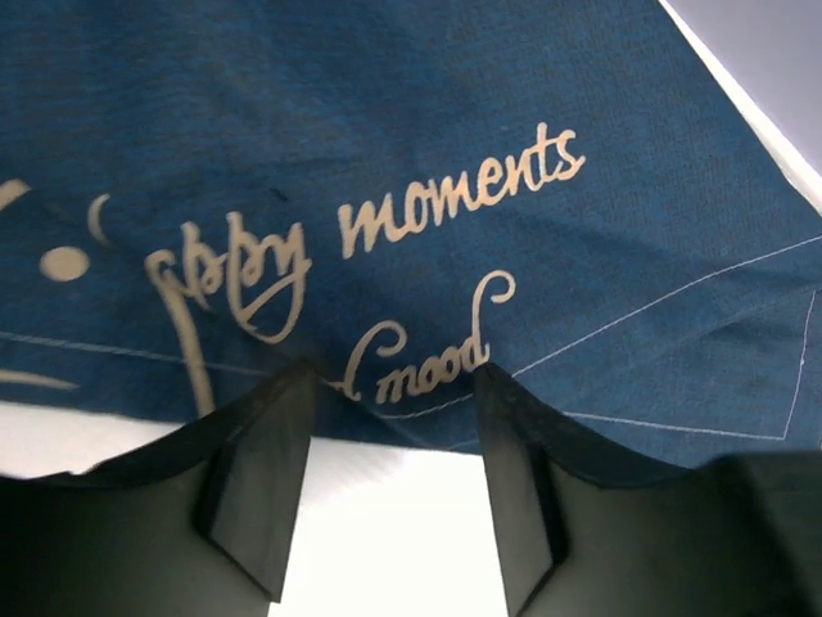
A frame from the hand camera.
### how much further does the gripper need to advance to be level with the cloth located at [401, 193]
That'd be 0.041 m.

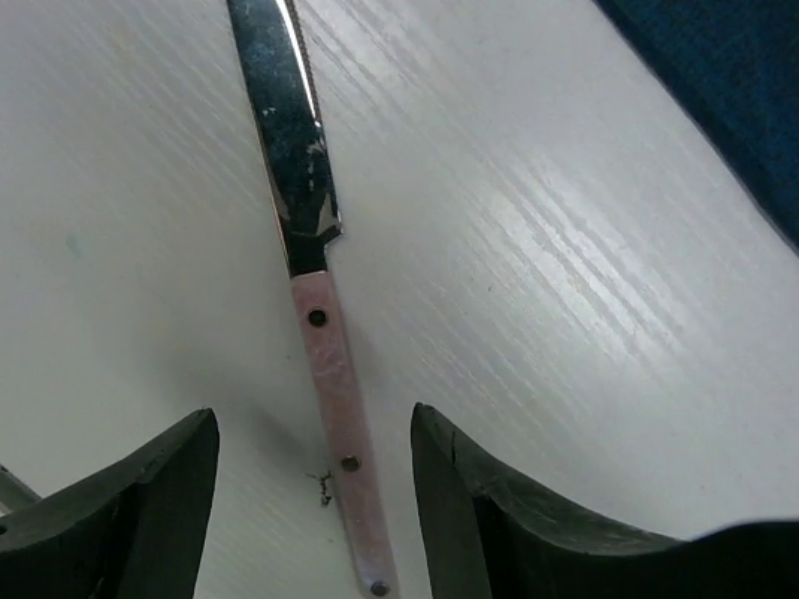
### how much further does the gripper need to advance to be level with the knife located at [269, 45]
That'd be 0.073 m.

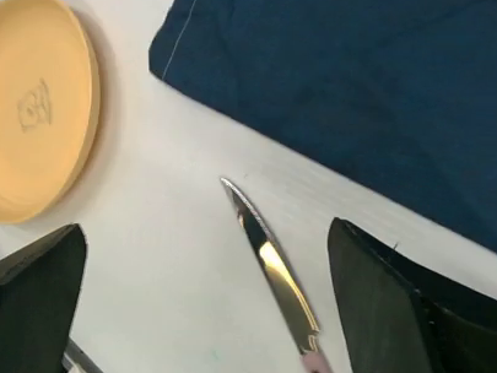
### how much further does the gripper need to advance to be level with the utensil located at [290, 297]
That'd be 0.045 m.

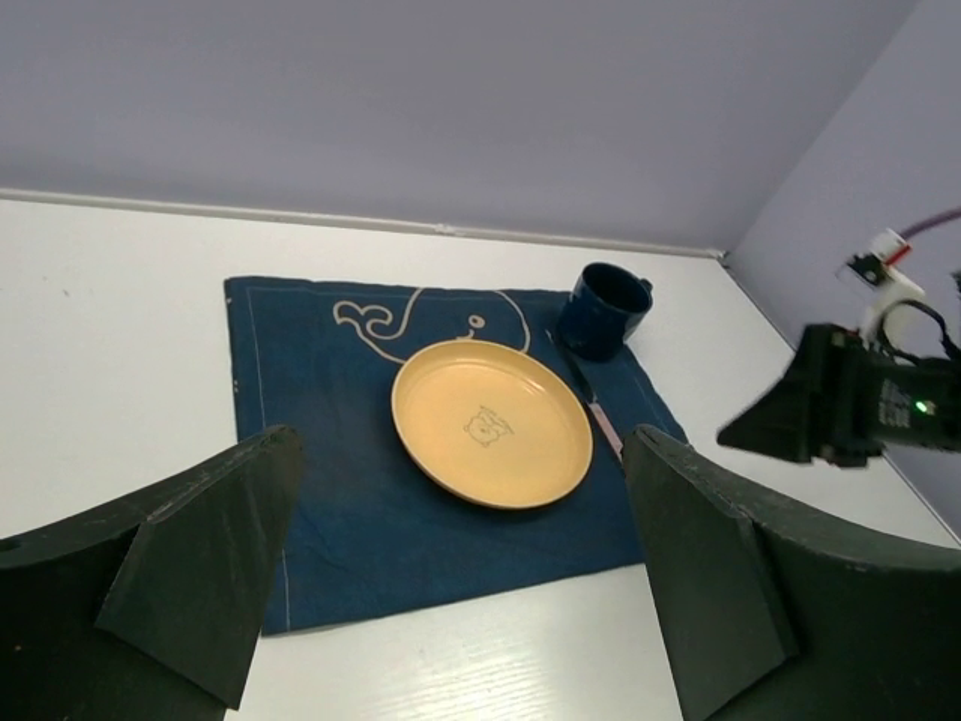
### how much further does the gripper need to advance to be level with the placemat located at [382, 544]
That'd be 0.099 m.

